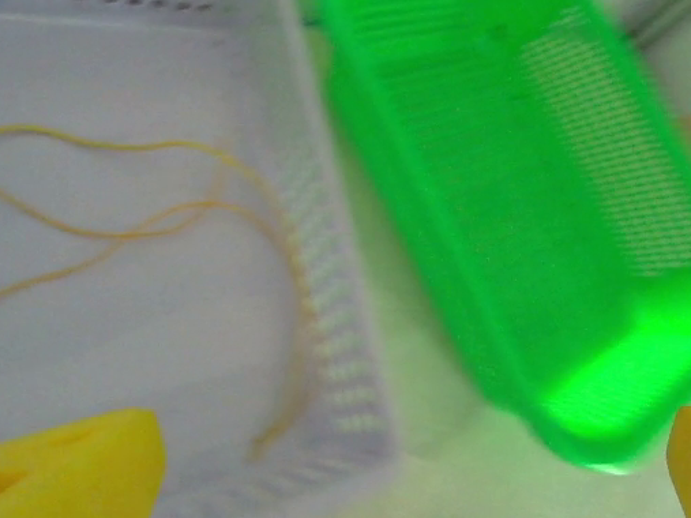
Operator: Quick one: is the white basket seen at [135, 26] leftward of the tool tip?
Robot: yes
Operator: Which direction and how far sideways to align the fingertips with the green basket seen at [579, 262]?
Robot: right 15 centimetres
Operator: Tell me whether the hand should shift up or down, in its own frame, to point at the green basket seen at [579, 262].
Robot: down
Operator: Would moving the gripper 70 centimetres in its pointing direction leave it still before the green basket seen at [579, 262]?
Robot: no
